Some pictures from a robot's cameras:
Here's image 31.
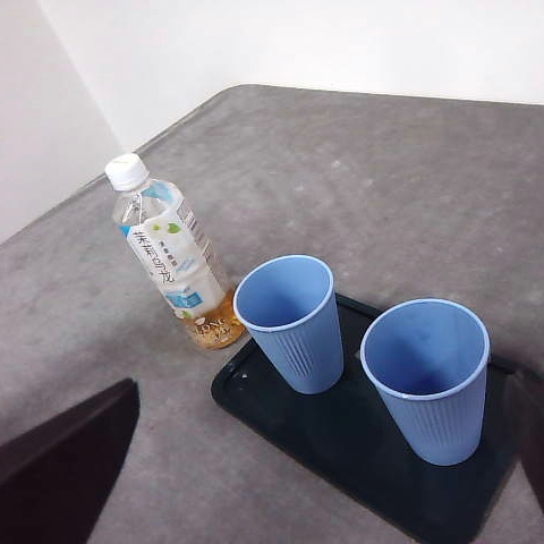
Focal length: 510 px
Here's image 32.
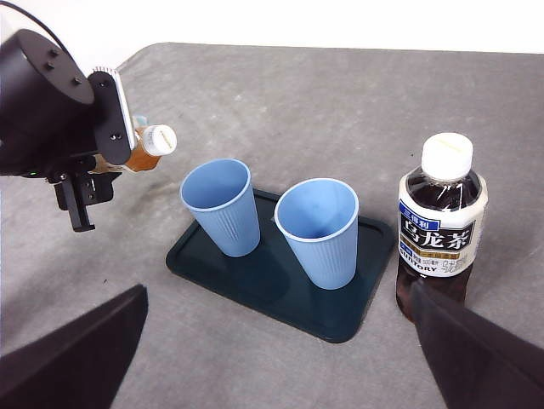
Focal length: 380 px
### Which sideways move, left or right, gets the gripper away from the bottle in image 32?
left

